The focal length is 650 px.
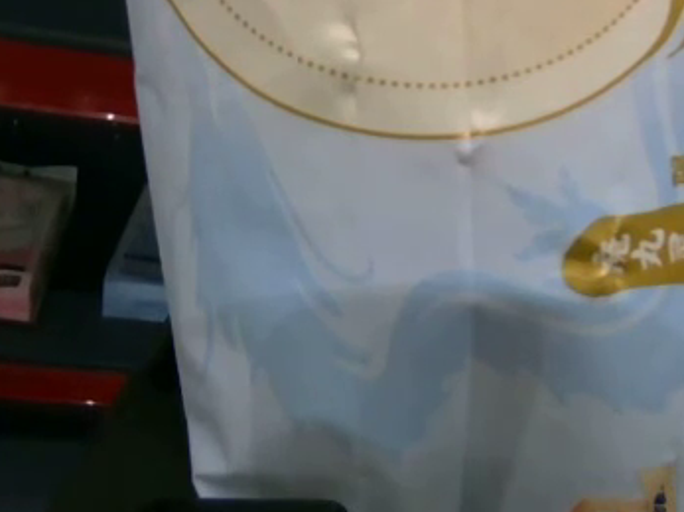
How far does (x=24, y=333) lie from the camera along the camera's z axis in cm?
72.7

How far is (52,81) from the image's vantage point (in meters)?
0.39

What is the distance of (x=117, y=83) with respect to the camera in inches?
15.41

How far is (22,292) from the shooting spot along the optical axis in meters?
0.72

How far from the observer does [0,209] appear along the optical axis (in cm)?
77.3

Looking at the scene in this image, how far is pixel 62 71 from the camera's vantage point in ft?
1.27

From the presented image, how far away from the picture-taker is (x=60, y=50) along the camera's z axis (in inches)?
15.11

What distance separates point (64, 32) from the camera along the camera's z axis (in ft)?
1.26

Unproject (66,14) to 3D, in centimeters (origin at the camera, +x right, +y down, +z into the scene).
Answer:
(-16.9, -14.9, 39.8)

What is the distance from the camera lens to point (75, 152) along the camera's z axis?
82.0 centimetres
